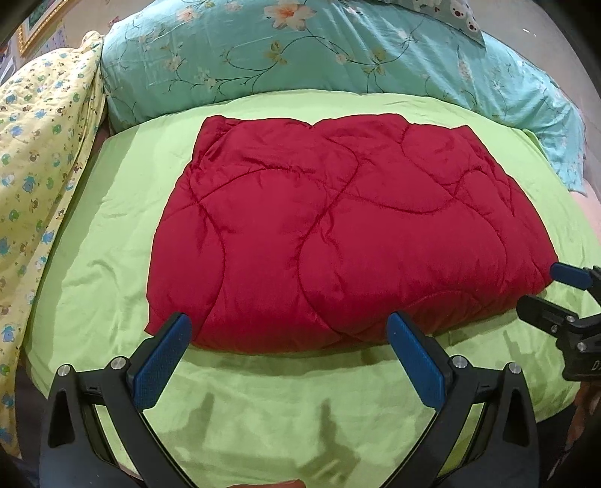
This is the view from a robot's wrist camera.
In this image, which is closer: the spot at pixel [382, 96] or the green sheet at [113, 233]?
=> Looking at the spot at pixel [382, 96] and the green sheet at [113, 233], the camera sits closer to the green sheet at [113, 233].
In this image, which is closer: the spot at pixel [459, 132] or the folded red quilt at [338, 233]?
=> Looking at the spot at pixel [459, 132] and the folded red quilt at [338, 233], the camera sits closer to the folded red quilt at [338, 233].
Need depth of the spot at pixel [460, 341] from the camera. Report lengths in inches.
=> The spot at pixel [460, 341] sits 7.3 in from the camera.
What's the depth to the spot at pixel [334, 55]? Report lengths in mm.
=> The spot at pixel [334, 55] sits 416 mm from the camera.
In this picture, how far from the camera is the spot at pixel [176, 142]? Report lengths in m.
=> The depth of the spot at pixel [176, 142] is 0.437 m.
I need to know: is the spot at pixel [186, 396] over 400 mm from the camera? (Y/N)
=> N
